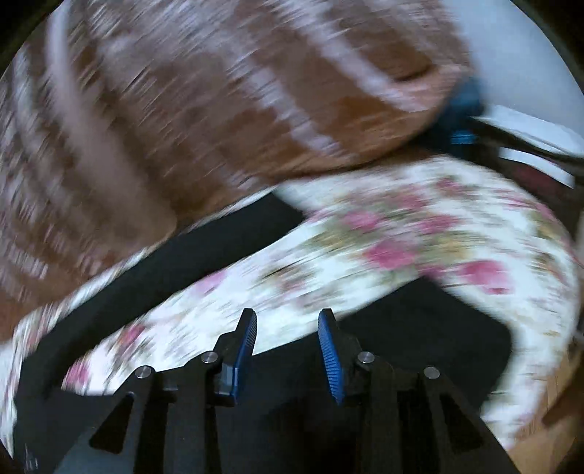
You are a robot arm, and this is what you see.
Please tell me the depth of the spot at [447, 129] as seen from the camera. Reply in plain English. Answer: From the lens, the spot at [447, 129] is about 0.413 meters away.
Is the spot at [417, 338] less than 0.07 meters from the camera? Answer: No.
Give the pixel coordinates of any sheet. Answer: [382, 237]
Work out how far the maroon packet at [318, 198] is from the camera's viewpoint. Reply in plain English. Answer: I can't answer that: there isn't a maroon packet in the photo.
